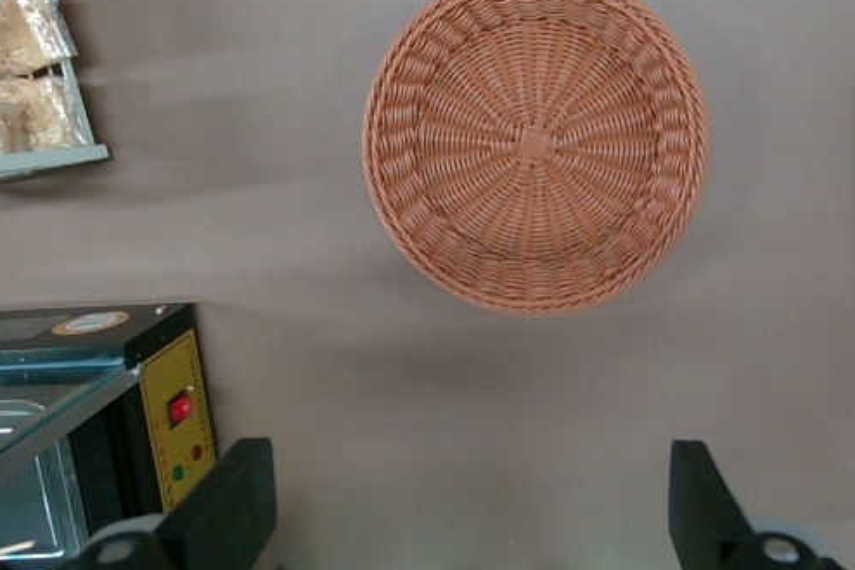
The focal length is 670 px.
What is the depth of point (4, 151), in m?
0.581
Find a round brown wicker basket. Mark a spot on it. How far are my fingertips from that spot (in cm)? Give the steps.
Where the fingertips would meet: pixel (477, 449), depth ≈ 16.3 cm
Round brown wicker basket: pixel (535, 142), depth ≈ 61.0 cm
Forward = object depth - fingertip depth = 61.0 - 16.3 = 44.7 cm
Right of the fingertips ≈ 2.0 cm
Down from the fingertips ≈ -13.5 cm
Distance = √(forward² + right² + down²) = √(44.7² + 2.0² + (-13.5)²) = 46.7 cm
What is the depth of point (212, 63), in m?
0.614
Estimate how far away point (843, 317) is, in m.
0.653
